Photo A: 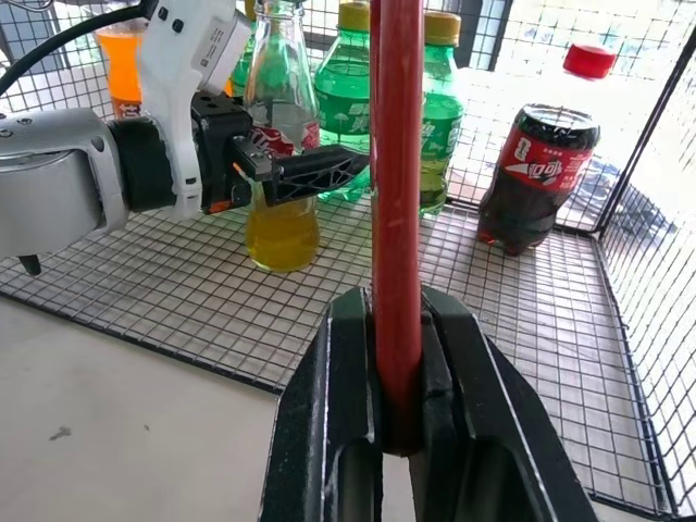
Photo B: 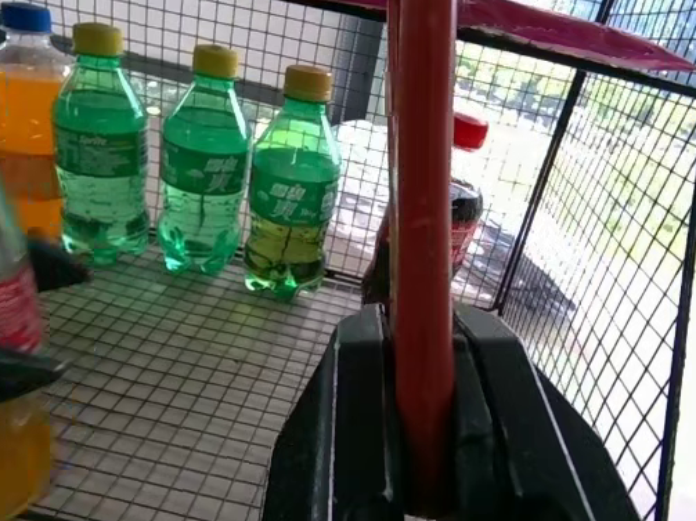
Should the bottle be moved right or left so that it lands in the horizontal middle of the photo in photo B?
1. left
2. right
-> 2
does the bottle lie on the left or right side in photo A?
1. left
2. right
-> 2
